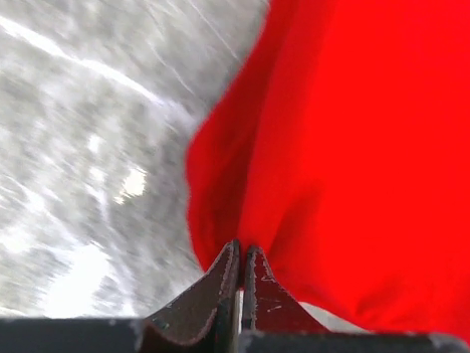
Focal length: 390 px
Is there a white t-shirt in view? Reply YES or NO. NO
